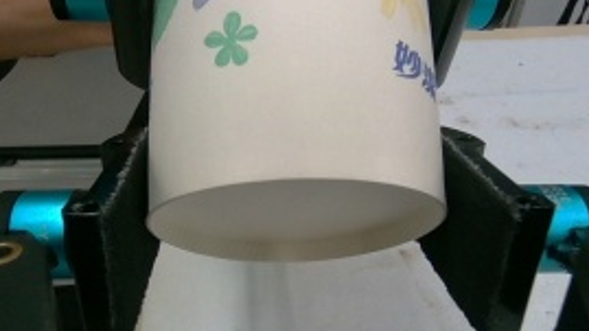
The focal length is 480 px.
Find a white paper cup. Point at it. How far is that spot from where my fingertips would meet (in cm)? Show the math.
Where the fingertips would meet: at (286, 215), depth ~ 11.2 cm
White paper cup: at (296, 161), depth ~ 6.9 cm
Forward = object depth - fingertip depth = 6.9 - 11.2 = -4.3 cm
Right of the fingertips ~ -0.2 cm
Down from the fingertips ~ -1.0 cm
Distance = sqrt(forward**2 + right**2 + down**2) = sqrt((-4.3)**2 + (-0.2)**2 + (-1.0)**2) = 4.4 cm
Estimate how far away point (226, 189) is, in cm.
7.2
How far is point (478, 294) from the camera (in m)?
0.084
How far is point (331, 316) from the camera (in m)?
0.231
